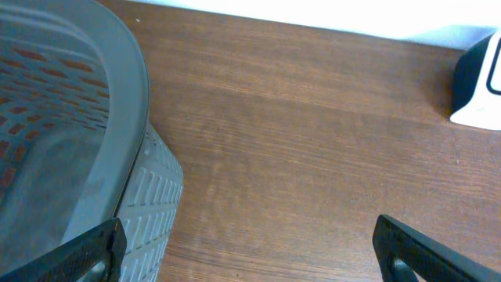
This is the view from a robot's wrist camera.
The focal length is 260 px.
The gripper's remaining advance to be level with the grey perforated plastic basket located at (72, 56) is 5.2 in.
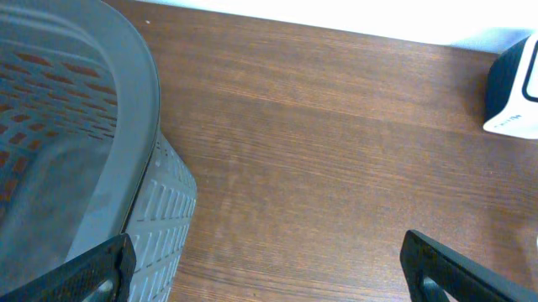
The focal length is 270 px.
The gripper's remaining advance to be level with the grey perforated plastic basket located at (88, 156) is 10.6 in.
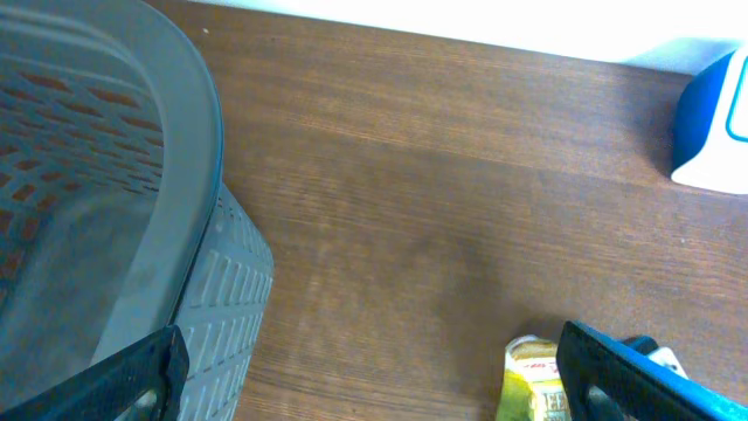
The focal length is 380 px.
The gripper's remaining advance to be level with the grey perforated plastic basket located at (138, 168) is 9.1 in.
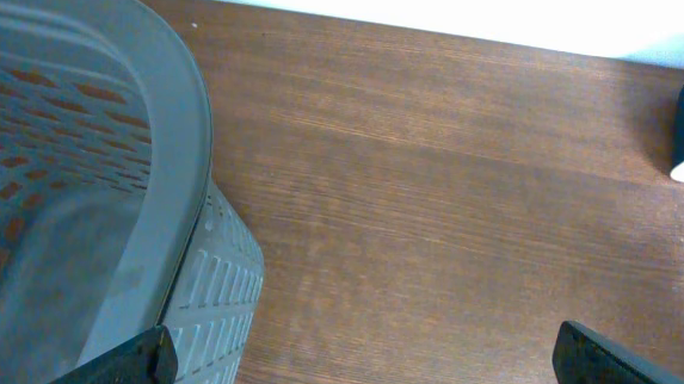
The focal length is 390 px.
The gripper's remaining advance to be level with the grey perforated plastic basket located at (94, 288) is 8.8 in.
